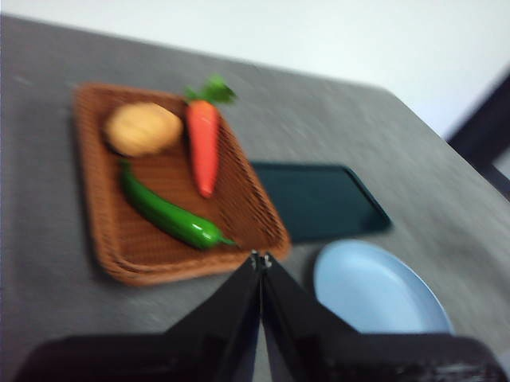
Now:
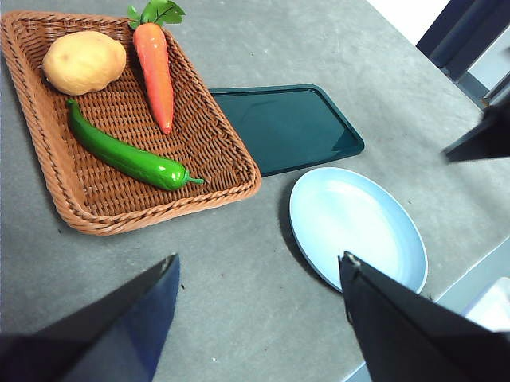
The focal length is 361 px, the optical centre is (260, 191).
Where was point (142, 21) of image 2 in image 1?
[196, 99]
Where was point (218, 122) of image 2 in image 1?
[254, 190]
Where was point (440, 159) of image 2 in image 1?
[470, 247]
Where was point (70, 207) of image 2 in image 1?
[109, 253]
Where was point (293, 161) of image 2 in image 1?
[320, 232]
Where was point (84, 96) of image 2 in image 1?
[135, 157]
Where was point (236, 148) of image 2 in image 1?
[269, 215]
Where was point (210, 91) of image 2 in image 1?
[250, 162]
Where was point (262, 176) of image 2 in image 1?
[291, 243]
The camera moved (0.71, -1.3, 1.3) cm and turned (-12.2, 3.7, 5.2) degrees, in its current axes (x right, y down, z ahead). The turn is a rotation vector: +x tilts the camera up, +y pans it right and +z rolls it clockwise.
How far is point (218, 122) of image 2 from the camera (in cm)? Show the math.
Match in image 1: (254, 190)
Lens distortion: small
Without the rotation = (254, 190) rotated by (12.2, -3.7, -5.2) degrees = (227, 114)
Parallax in x = 227 - 218 = 9 px, too small to triangulate
Depth ≈ 41.7 cm
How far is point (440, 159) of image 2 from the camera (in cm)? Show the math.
Match in image 1: (470, 247)
Lens distortion: small
Without the rotation = (470, 247) rotated by (12.2, -3.7, -5.2) degrees = (440, 152)
Parallax in y = 152 - 159 = -7 px, too small to triangulate
Depth ≈ 69.6 cm
